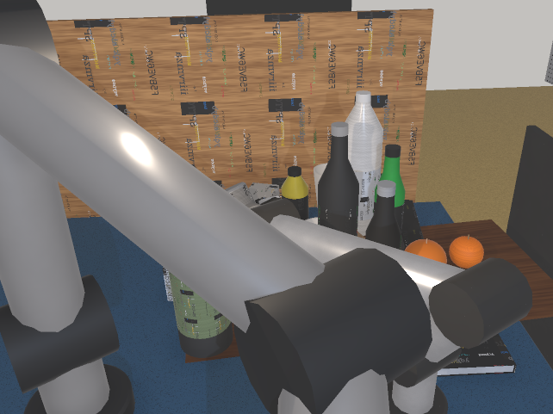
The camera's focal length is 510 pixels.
Q1. which of the spot at (324, 254) and the spot at (494, 267) does the camera see from farther away
A1. The spot at (324, 254).

Q2. which of the spot at (225, 330) and the spot at (440, 366) does the camera see from farther away
A2. The spot at (225, 330).

Q3. which of the spot at (485, 375) and the spot at (66, 244) does the camera see from farther away
A3. The spot at (485, 375).

Q4. I want to know how far the spot at (324, 339) is from the camera. (in m) Roughly is fine.
A4. Roughly 0.35 meters.

Q5. How far is it from the spot at (440, 366) over to the spot at (485, 375)? (in m) Roughly is fine.
A5. Roughly 0.19 meters.

Q6. The spot at (324, 339) is how far from the spot at (324, 254)? (in m) Roughly is fine.
A6. Roughly 0.30 meters.

Q7. I want to know how far the spot at (494, 267) is from the spot at (225, 330). (in m) Roughly is fine.
A7. Roughly 0.45 meters.

